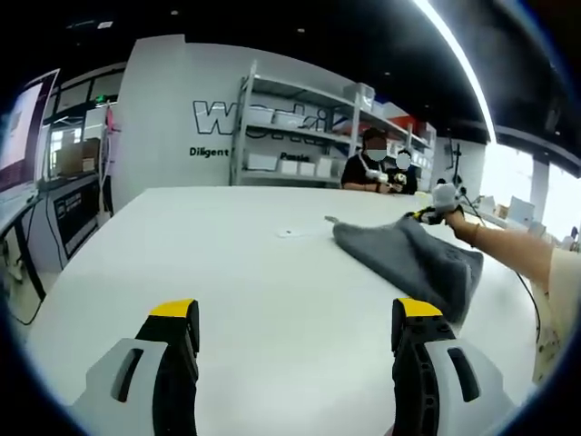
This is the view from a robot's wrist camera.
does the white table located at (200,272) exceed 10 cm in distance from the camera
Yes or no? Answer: Yes
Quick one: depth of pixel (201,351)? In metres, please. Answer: 0.132 m
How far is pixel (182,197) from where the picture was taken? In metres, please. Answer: 0.621 m
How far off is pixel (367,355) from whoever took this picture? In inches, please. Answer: 5.8 in
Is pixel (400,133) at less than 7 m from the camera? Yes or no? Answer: Yes
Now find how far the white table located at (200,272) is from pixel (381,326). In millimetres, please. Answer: 254 mm
